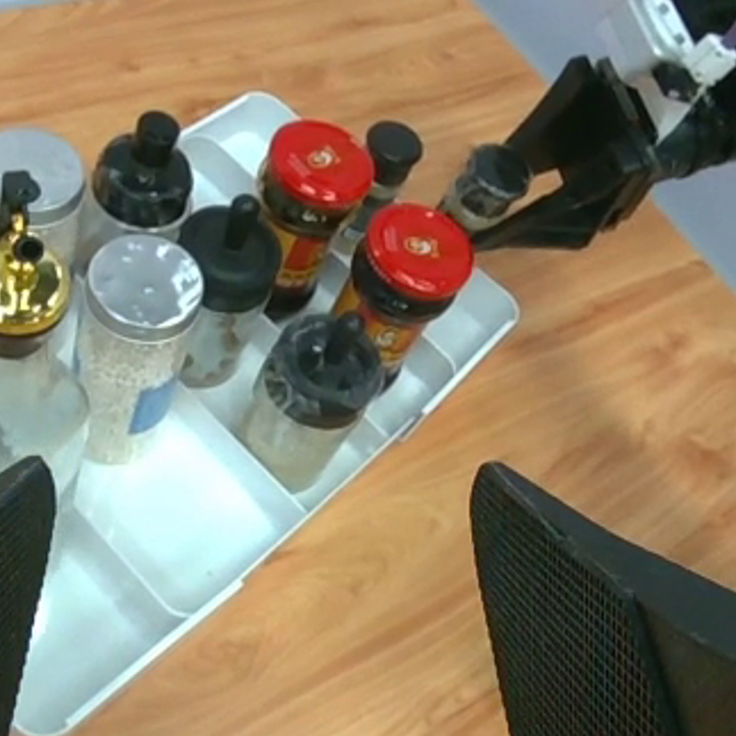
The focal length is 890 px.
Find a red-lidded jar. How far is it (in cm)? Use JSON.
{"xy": [413, 263], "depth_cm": 50.6}
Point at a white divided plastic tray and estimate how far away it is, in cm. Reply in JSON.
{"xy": [144, 575], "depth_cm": 50.9}
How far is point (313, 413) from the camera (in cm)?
48.0
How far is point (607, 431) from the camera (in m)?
0.66
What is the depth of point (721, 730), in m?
0.07
